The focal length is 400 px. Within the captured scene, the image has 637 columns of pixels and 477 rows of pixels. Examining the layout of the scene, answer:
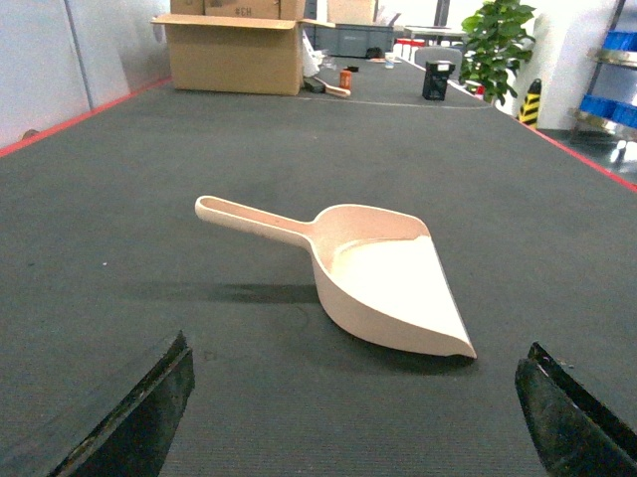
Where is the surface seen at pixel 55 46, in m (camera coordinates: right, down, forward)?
(-0.669, -0.503, 0.977)

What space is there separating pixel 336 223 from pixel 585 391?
0.435 metres

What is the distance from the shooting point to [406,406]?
0.332 meters

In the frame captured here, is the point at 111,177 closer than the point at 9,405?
No

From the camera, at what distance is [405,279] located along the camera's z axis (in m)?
0.479

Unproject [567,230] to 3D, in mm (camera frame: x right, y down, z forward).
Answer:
(381, -32, 631)

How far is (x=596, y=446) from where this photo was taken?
0.244 feet

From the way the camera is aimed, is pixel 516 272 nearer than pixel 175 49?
Yes

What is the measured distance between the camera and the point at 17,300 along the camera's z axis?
42.2 cm

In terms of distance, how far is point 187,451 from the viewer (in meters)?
0.291

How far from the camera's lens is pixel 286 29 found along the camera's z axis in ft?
4.378

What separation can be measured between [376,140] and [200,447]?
2.809 ft

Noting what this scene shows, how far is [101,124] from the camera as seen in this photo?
3.318ft

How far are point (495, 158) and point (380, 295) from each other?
2.114 ft

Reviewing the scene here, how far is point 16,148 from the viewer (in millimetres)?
832

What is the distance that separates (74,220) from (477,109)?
4.269ft

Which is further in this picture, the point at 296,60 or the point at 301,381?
the point at 296,60

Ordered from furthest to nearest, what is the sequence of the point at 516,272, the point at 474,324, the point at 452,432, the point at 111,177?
the point at 111,177 > the point at 516,272 > the point at 474,324 > the point at 452,432

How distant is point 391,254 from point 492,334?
0.163m

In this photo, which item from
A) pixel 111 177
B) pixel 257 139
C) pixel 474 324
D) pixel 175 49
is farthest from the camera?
pixel 175 49

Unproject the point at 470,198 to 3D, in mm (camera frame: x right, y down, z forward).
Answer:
(259, -94, 726)

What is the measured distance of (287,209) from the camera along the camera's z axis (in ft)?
2.103

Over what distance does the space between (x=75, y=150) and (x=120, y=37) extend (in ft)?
2.109
